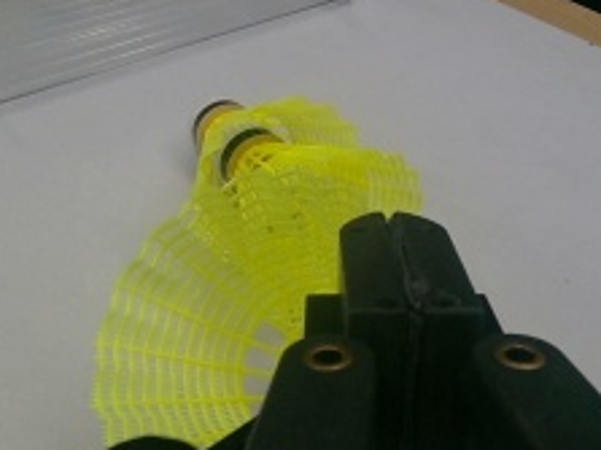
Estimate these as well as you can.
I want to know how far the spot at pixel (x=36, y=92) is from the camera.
around 28.1cm
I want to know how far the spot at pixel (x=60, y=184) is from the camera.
around 24.0cm
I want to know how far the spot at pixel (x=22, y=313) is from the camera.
around 19.7cm
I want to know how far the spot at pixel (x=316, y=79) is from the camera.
around 30.7cm
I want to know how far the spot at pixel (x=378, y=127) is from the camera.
around 28.1cm
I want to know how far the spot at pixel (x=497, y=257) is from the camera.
around 22.8cm
